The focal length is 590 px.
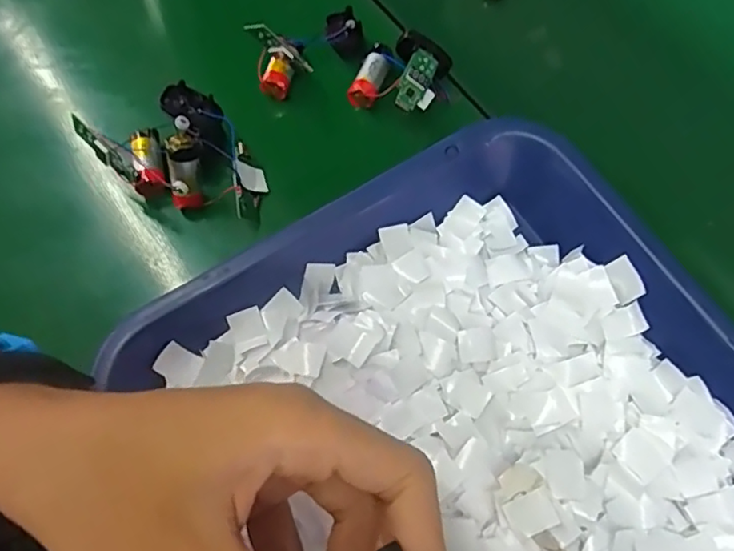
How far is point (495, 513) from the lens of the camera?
0.804 feet

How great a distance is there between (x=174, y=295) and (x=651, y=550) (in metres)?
0.228

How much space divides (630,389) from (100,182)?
290 millimetres

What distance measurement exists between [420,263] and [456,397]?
2.53 inches

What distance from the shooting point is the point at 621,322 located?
275 mm

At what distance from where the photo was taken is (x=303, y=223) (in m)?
0.278

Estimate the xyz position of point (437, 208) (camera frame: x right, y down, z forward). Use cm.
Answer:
(3.6, -3.4, 30.0)

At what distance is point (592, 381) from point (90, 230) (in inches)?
10.44

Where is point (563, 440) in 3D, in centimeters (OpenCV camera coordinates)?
(8.5, 7.1, 25.5)

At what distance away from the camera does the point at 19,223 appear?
32.7cm

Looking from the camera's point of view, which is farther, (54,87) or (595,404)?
(54,87)

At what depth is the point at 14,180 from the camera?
334mm

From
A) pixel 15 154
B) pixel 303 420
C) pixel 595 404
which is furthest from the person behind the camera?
pixel 15 154

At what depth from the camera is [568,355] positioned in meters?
0.266

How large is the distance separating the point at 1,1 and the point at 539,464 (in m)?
0.419

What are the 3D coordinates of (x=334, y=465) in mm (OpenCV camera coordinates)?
(-9, 55, 171)

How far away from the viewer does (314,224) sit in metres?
0.279

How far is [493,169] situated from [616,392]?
0.120 meters

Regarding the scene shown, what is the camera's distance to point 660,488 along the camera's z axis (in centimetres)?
24.9

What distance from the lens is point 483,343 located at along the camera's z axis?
26.8 cm

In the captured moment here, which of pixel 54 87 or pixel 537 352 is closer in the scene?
pixel 537 352

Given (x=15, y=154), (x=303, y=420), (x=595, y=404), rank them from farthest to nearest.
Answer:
1. (x=15, y=154)
2. (x=595, y=404)
3. (x=303, y=420)

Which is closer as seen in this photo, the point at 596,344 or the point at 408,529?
the point at 408,529
